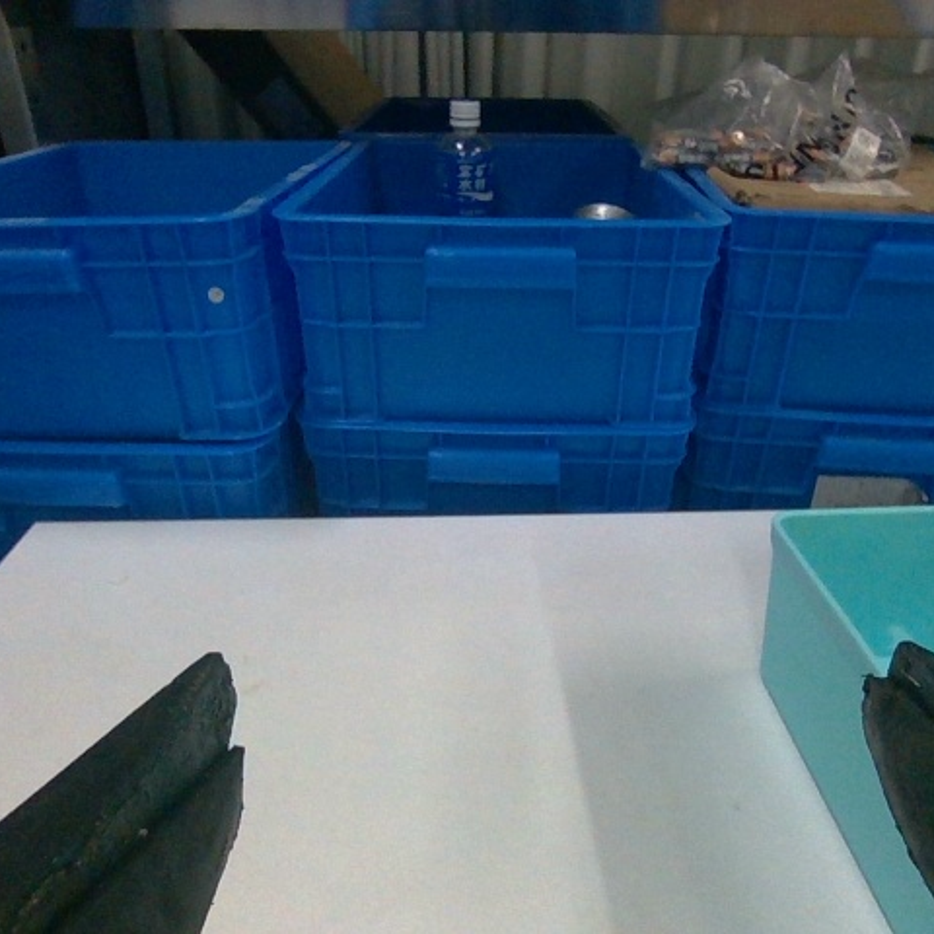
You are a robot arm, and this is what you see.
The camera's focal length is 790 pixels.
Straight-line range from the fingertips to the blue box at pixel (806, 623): 12.1 in.
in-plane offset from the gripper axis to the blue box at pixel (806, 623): Right 5.5 in, down 6.9 in.
